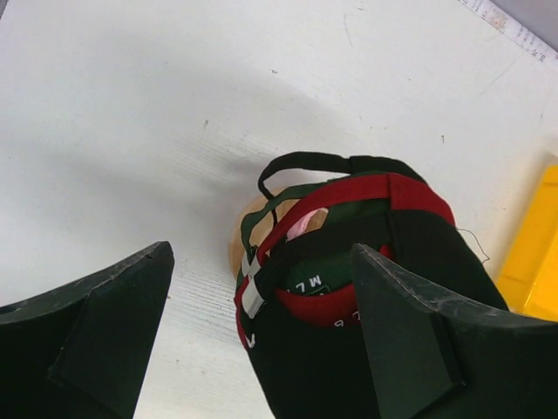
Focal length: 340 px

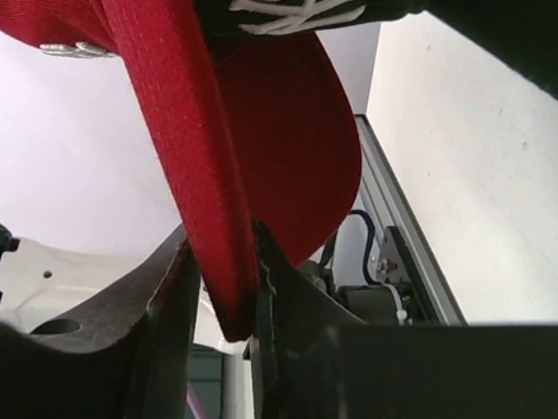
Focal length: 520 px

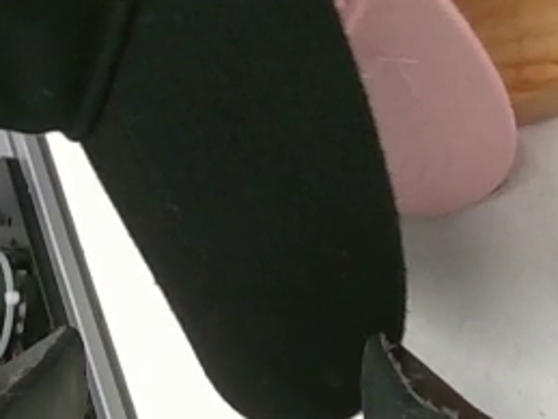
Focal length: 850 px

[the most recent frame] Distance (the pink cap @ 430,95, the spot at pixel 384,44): 0.023 meters.
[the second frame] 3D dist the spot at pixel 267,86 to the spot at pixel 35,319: 0.291 meters.
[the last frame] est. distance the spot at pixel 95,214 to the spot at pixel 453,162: 0.263 meters.
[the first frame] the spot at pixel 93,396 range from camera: 0.087 meters.
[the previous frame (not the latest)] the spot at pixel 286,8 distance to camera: 0.139 meters.
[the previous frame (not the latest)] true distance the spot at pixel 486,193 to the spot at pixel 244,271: 0.271 meters.
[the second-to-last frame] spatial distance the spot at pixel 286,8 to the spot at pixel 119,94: 0.569 meters.
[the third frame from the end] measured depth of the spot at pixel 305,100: 0.413 meters.
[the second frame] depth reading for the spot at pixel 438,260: 0.419 meters.
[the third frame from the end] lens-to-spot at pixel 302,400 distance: 0.200 meters.
